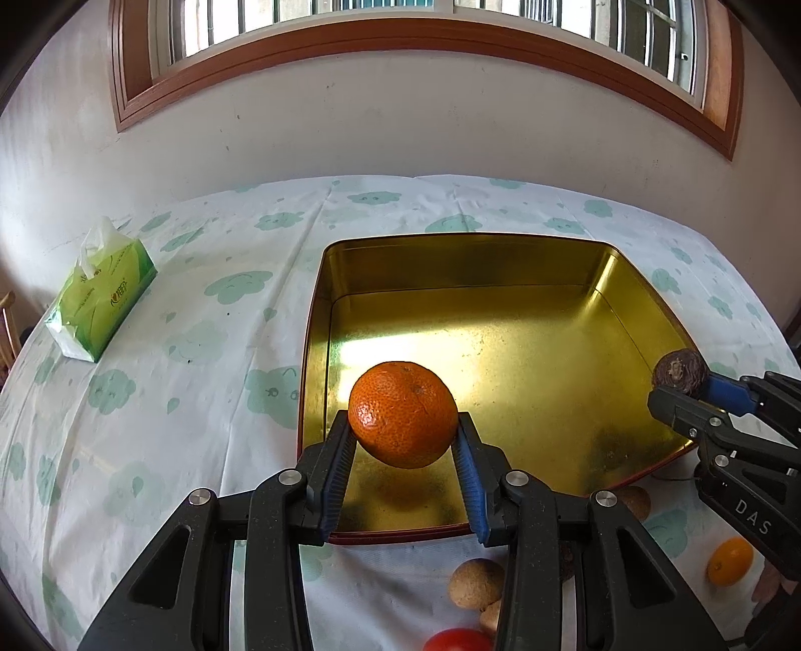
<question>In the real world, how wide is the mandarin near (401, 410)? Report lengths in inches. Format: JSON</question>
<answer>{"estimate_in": 1.4}</answer>
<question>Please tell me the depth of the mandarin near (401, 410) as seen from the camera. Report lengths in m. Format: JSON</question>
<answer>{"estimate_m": 0.098}</answer>
